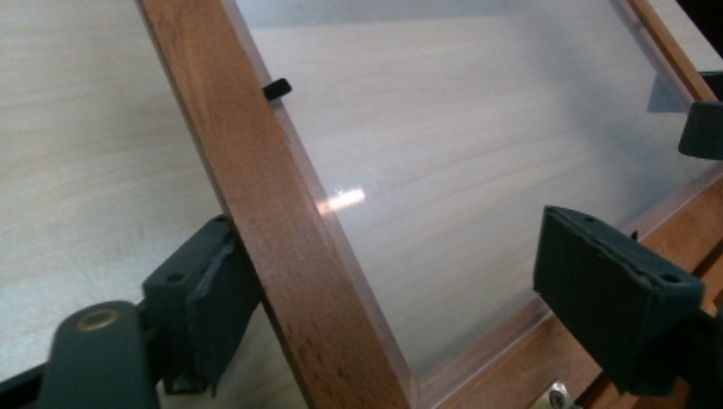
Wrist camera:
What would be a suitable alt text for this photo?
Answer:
A gripper's dark jaws are positioned around one side of a wooden frame with a clear panel, above a pale wood-grain surface.
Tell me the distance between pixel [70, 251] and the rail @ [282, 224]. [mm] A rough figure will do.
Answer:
70 millimetres
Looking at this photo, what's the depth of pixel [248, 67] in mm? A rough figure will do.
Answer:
90 millimetres
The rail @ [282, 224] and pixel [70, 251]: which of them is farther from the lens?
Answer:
pixel [70, 251]
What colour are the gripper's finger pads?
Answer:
The gripper's finger pads are black or very dark grey.
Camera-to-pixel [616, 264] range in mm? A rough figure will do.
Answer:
71 millimetres
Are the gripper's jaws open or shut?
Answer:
Open
